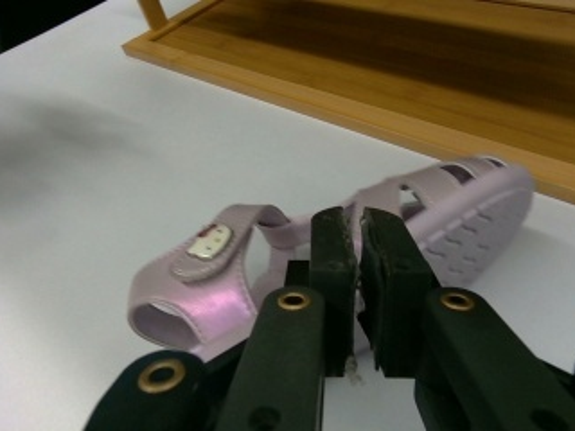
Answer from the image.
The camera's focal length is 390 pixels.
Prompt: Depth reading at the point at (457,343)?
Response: ~5.9 centimetres

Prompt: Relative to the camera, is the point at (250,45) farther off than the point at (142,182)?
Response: yes

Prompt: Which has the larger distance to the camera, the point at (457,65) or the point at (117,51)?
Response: the point at (117,51)

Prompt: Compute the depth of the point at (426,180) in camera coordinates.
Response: ~12.3 centimetres

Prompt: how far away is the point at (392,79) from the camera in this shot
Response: ~28.9 centimetres

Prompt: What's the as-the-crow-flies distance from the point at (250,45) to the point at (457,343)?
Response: ~35.7 centimetres

